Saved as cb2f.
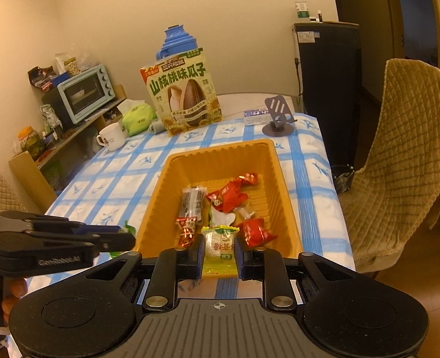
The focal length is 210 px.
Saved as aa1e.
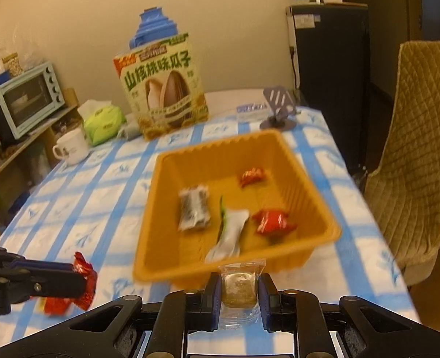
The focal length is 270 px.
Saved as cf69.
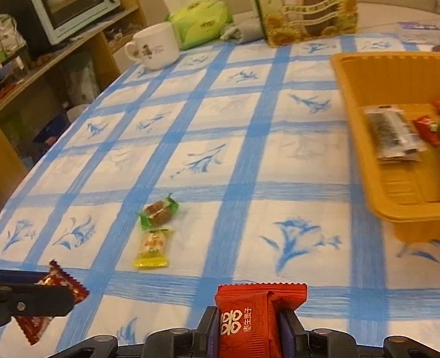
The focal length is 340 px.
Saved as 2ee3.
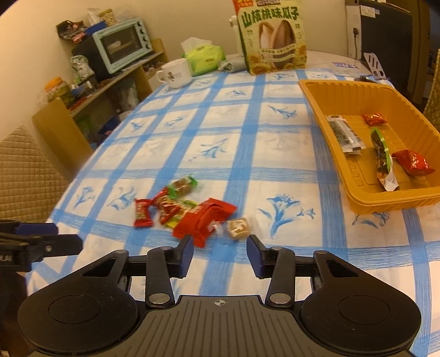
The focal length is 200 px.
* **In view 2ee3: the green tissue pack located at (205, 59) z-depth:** 62 centimeters
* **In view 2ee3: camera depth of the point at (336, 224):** 20 centimeters
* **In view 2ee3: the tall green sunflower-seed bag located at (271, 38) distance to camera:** 45 centimeters
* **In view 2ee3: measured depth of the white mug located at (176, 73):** 56 centimeters
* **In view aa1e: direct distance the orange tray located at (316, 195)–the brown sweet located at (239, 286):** 21 centimeters
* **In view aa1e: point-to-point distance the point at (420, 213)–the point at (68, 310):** 93 centimeters
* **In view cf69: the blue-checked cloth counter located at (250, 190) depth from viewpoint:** 34 centimeters
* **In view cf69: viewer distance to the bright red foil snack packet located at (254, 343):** 12 centimeters
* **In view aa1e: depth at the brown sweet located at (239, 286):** 13 centimeters
